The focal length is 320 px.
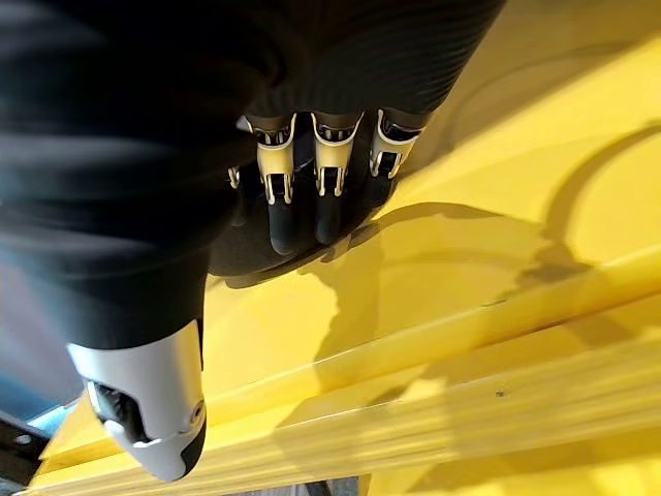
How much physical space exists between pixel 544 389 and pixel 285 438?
8.4cm

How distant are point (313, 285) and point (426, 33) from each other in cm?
11.3

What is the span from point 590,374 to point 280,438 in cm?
9.6

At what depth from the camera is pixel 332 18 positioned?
0.185ft

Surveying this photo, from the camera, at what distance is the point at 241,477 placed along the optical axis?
5.88 inches

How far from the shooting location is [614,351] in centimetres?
7.3

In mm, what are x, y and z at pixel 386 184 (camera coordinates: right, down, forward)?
(32, -36, 147)

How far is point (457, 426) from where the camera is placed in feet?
0.325

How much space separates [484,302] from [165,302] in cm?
8.4

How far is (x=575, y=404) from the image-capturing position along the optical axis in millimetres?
86

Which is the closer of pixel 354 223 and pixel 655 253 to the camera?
pixel 655 253

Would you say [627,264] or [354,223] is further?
[354,223]

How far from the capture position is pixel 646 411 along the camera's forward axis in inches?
3.31

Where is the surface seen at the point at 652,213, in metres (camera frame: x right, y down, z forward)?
(0.085, -0.013, 0.081)

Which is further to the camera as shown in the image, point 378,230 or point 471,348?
point 378,230

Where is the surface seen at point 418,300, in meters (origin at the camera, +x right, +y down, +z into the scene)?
(0.035, 0.012, 0.111)

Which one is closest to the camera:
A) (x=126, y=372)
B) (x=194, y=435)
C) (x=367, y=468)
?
(x=126, y=372)

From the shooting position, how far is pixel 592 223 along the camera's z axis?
0.090 m

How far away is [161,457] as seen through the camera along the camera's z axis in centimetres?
8.4

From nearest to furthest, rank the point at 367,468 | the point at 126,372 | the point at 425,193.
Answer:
the point at 126,372 → the point at 367,468 → the point at 425,193

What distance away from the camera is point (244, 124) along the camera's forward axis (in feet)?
0.399

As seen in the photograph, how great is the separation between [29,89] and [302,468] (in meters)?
0.145

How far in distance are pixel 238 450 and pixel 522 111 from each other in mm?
190
